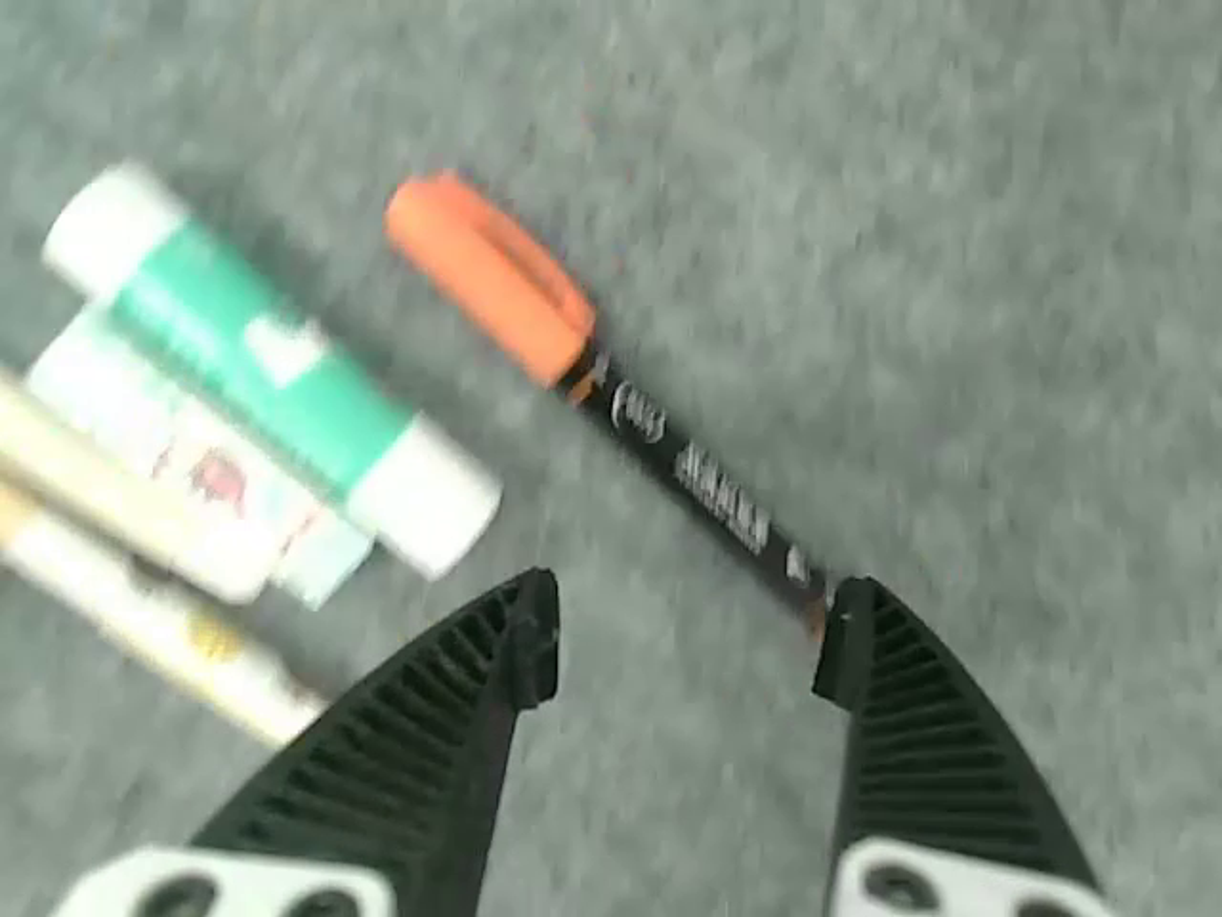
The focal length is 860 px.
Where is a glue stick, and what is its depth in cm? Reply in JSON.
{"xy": [184, 297], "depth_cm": 14.2}
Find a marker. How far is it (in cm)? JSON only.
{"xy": [155, 619], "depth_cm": 15.7}
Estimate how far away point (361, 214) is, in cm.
16.3
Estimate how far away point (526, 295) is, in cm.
16.0
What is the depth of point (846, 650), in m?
0.11
